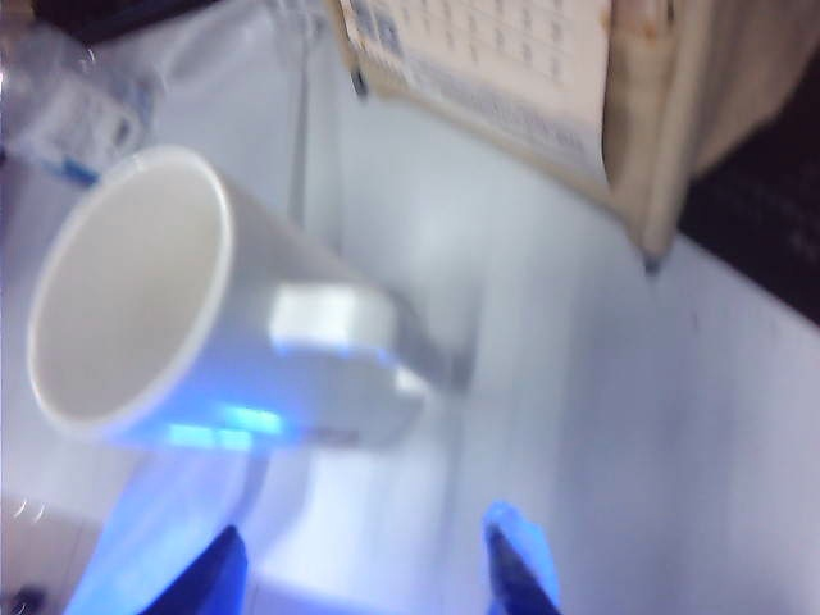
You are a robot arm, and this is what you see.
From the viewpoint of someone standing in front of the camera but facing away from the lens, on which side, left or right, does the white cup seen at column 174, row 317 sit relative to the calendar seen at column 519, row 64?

left

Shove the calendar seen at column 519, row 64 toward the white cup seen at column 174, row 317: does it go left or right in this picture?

left

